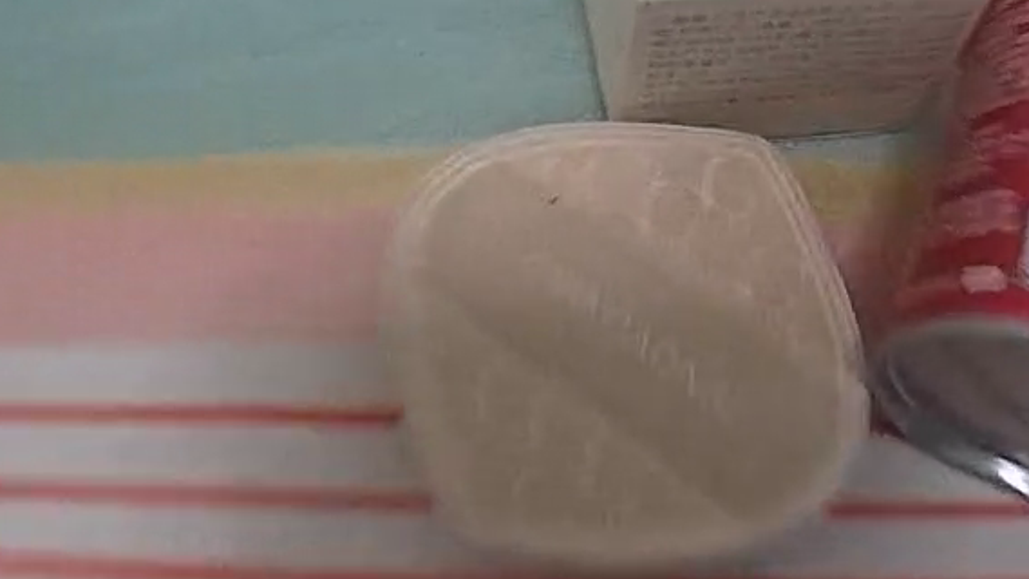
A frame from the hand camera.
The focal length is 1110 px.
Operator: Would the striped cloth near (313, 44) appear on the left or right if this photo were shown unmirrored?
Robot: Left
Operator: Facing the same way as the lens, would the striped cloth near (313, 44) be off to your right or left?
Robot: Left
